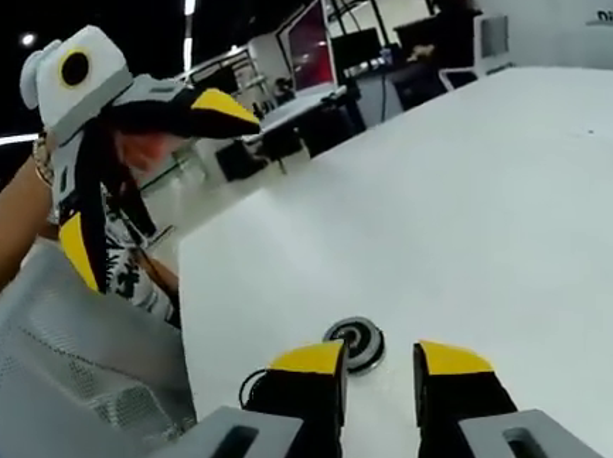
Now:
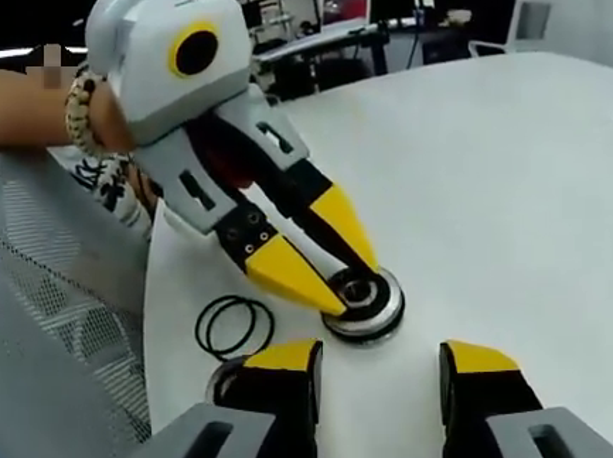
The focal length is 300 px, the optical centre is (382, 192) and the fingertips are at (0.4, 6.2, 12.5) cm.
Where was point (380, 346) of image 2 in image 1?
[368, 374]
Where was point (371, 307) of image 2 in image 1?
[358, 347]
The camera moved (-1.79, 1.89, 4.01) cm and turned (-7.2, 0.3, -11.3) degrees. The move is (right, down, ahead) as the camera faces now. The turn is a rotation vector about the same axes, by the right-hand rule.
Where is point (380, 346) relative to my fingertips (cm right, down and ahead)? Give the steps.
Same point in image 1: (368, 374)
Lens distortion: too large to triangulate
Depth ≈ 13.4 cm
Right of the camera ≈ -0.1 cm
Down from the camera ≈ 7.6 cm
Offset = (right, down, depth) - fingertips = (-0.1, 7.6, 13.4) - (0.4, 6.2, 12.5) = (-0.5, 1.4, 0.9) cm
Between the fingers? maybe
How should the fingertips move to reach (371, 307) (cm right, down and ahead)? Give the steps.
Same point in image 1: (358, 347)
Lens distortion: too large to triangulate
Depth ≈ 13.1 cm
Right of the camera ≈ -0.5 cm
Down from the camera ≈ 5.3 cm
Offset = (right, down, depth) - fingertips = (-0.5, 5.3, 13.1) - (0.4, 6.2, 12.5) = (-0.9, -0.9, 0.6) cm
Between the fingers? maybe
